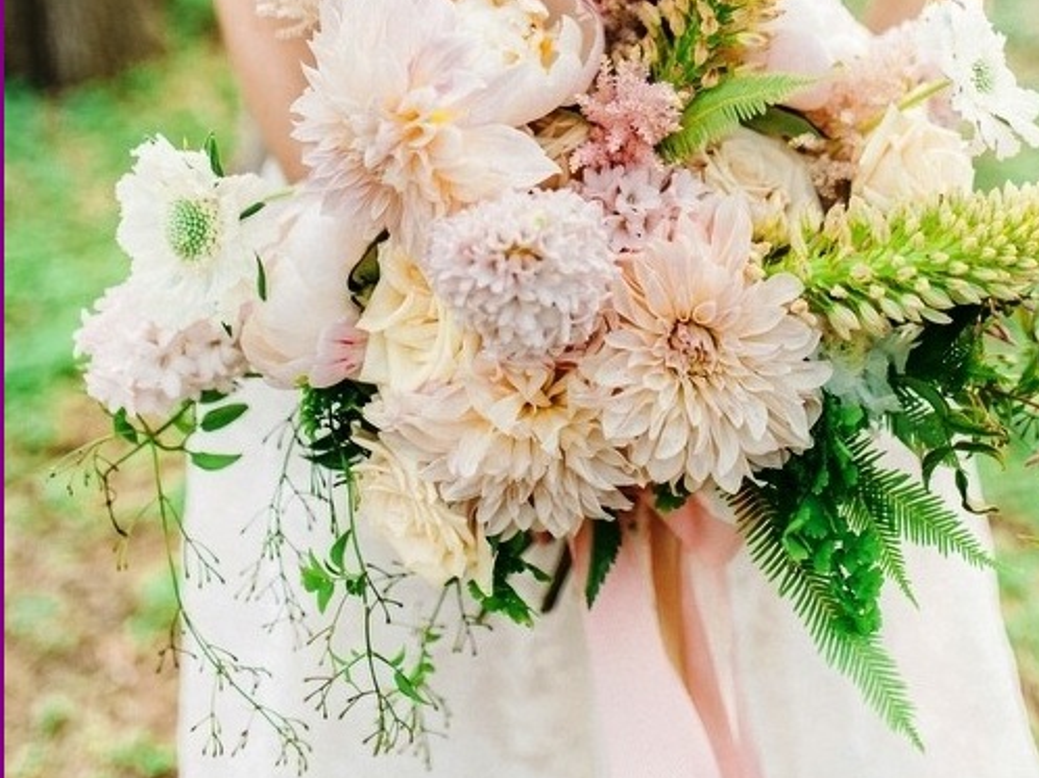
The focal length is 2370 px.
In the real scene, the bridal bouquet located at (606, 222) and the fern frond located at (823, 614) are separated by 22.7cm, point to point.
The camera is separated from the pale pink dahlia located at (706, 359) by 109.5cm.
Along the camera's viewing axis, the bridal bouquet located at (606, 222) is 110.0cm out.
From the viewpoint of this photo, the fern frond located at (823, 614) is 115.4cm away.
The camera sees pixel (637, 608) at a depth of 126.8cm.
